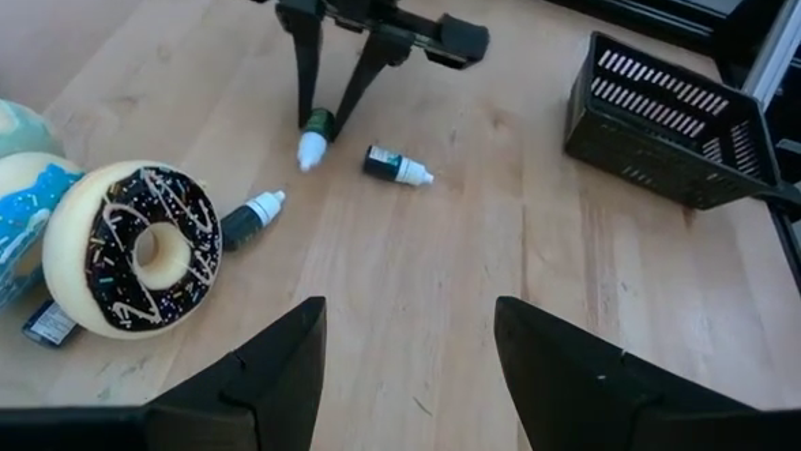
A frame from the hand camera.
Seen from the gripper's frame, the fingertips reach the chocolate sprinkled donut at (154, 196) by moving eleven centimetres to the left, zero centimetres up and nine centimetres forward.
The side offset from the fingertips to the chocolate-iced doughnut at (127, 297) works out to eleven centimetres to the left.
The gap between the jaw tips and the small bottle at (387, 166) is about twenty centimetres.
